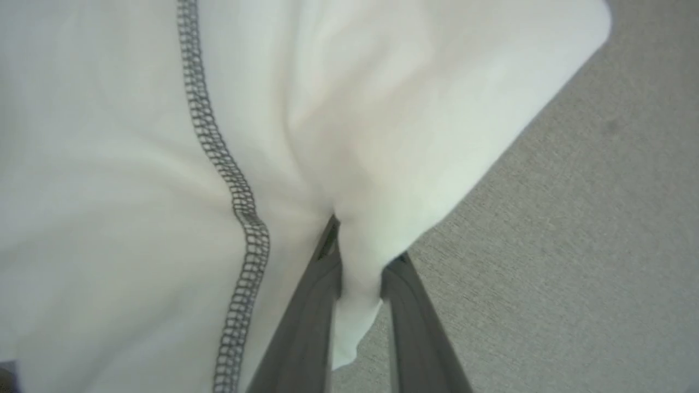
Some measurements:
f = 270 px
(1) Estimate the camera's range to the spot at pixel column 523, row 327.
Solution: 13.8 centimetres.
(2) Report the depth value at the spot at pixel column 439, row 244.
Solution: 12.7 centimetres.
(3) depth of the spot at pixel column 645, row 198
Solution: 15.2 centimetres.
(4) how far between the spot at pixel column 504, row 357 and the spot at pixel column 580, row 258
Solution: 6.7 centimetres.
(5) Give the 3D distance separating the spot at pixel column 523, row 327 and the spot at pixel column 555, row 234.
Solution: 5.1 centimetres.
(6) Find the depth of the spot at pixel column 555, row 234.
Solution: 13.9 centimetres.
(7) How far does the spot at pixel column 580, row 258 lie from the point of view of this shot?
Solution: 14.3 centimetres.
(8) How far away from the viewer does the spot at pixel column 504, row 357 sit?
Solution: 13.7 centimetres.
